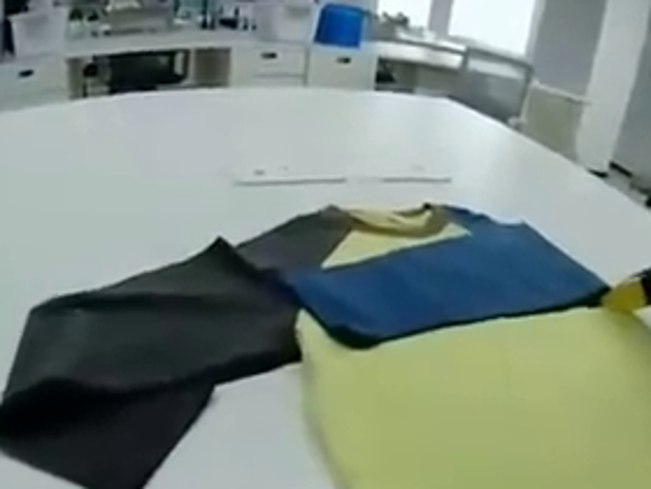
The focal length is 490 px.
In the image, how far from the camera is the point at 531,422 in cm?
27.3

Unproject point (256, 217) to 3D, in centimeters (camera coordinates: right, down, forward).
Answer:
(-6.6, -2.7, 47.5)

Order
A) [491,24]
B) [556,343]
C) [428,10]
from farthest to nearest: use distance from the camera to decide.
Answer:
1. [428,10]
2. [491,24]
3. [556,343]

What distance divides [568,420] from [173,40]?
2.607 metres

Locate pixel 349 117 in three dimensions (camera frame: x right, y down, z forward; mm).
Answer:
(47, -242, 910)

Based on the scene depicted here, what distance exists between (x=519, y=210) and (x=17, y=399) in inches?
23.15

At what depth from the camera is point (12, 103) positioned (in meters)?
1.885

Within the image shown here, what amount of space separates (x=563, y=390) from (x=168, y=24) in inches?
146.14

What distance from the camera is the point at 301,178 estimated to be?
0.586m

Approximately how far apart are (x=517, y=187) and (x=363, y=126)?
295 mm

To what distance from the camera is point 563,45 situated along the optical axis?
391.9 cm

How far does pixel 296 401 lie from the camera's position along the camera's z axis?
26.8cm

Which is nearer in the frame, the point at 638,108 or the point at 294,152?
the point at 294,152

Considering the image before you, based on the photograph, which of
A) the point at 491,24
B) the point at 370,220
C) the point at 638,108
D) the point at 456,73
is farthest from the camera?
the point at 491,24

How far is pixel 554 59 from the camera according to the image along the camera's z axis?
4046mm

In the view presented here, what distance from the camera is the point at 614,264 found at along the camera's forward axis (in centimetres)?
52.2

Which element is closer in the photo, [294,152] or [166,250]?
[166,250]

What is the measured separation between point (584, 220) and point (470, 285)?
353 mm

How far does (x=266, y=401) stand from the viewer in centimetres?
26.5

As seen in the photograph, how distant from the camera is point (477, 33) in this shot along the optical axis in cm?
561.8

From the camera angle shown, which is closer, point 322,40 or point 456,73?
point 322,40

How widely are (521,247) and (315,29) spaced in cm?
240.2

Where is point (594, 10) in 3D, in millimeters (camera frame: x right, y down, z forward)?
(2339, -2226, 3549)
